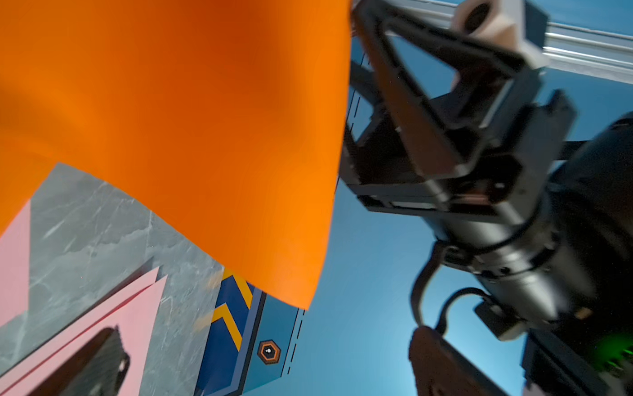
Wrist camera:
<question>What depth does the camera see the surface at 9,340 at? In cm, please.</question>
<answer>Roughly 11.9 centimeters.</answer>
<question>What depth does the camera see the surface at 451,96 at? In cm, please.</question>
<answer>Roughly 15.9 centimeters.</answer>
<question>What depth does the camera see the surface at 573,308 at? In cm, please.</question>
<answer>Roughly 20.0 centimeters.</answer>
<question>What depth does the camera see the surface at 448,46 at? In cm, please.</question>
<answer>Roughly 14.7 centimeters.</answer>
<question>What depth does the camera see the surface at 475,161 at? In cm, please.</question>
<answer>Roughly 15.3 centimeters.</answer>
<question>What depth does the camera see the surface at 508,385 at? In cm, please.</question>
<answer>Roughly 58.8 centimeters.</answer>
